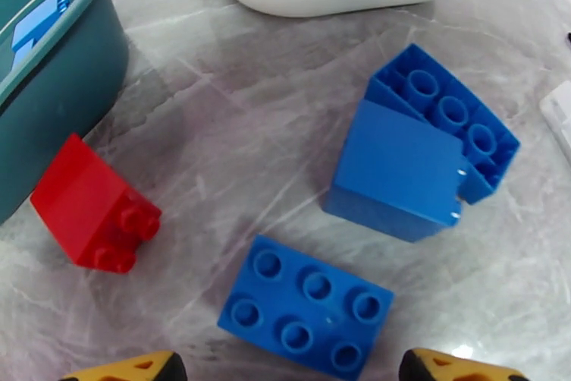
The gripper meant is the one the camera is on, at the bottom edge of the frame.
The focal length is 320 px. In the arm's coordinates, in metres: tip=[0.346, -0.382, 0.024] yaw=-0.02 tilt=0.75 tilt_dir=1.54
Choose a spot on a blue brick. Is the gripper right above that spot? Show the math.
Blue brick: pixel (293, 305)
Going straight down, the gripper lands at: (301, 366)
Error right in the picture ≈ -0.003 m
Error up in the picture ≈ 0.020 m
Picture right, in the arm's axes = (cos(yaw), sin(yaw)) = (cos(-0.02), sin(-0.02)) = (1.000, -0.020)
Picture up, in the arm's axes = (-sin(yaw), cos(yaw)) = (0.020, 1.000)
Move = error right × picture right + error up × picture up = -0.003 × (1.000, -0.020) + 0.020 × (0.020, 1.000) = (-0.003, 0.020) m
Goal = tip + move = (0.346, -0.382) + (-0.003, 0.020) = (0.343, -0.362) m
Distance to move = √((-0.003)² + 0.020²) = 0.02022 m
Lined up (within 0.02 m)? 0.02022 ≥ 0.02, so no
